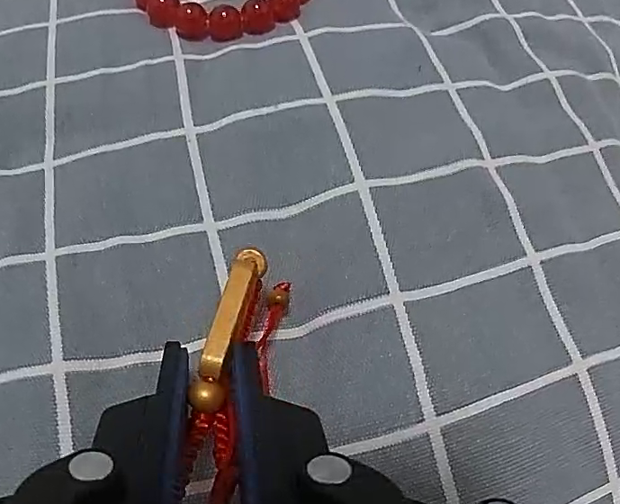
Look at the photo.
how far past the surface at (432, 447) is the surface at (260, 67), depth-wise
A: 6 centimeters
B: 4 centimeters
A: 6 centimeters
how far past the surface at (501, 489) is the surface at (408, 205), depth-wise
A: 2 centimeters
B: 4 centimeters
B: 4 centimeters
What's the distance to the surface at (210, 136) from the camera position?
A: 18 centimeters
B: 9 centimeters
A: 18 centimeters
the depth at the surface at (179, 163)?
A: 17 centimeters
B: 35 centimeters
A: 17 centimeters
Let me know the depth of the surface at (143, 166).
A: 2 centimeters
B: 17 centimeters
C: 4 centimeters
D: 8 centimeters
B: 17 centimeters
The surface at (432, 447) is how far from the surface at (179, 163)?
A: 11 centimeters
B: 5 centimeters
A: 11 centimeters
